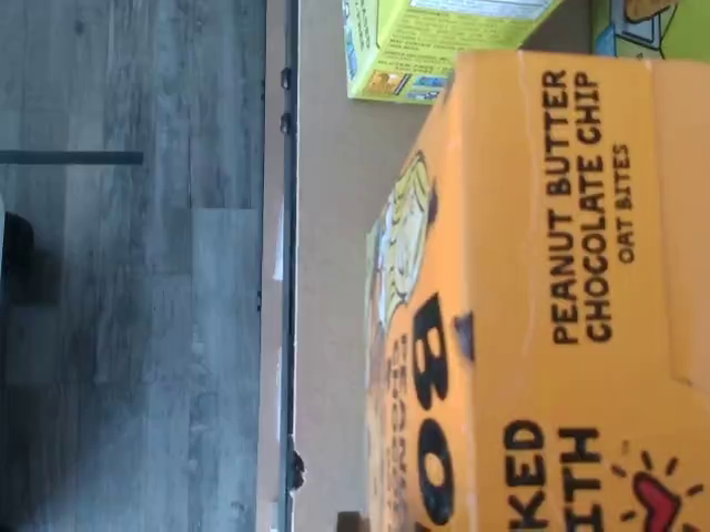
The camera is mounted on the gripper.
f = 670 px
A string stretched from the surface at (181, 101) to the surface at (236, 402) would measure 18 inches.
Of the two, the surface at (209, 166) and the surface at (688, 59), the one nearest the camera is the surface at (688, 59).
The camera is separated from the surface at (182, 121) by 39 inches.
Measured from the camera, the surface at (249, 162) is 40 inches away.
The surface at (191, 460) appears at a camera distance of 36 inches.
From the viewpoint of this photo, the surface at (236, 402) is 37 inches away.
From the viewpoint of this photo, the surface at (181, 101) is 40 inches away.
